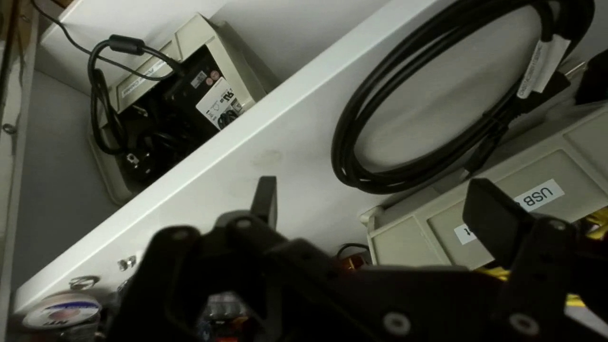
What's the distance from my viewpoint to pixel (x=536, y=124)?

11.8 inches

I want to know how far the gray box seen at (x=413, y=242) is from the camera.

10.0 inches

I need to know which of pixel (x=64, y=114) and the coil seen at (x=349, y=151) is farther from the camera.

pixel (x=64, y=114)

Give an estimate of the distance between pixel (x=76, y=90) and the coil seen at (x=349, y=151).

17.0 inches

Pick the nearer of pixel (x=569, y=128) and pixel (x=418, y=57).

pixel (x=418, y=57)

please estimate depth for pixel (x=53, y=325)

10.2 inches

